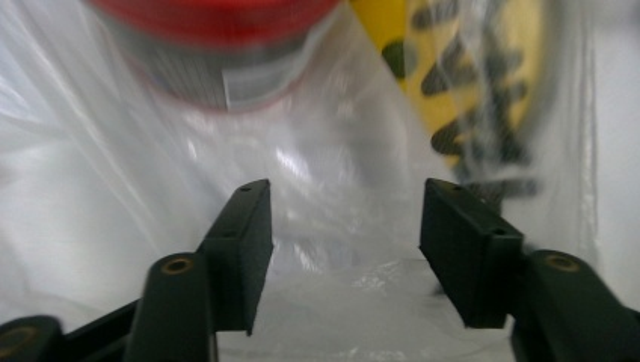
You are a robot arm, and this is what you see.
greater camera distance (point (316,237), point (580,67)) - Point (580,67).
distance camera to point (526,166) - 14.9 cm.
depth reading for point (88,156) - 10.6 cm.
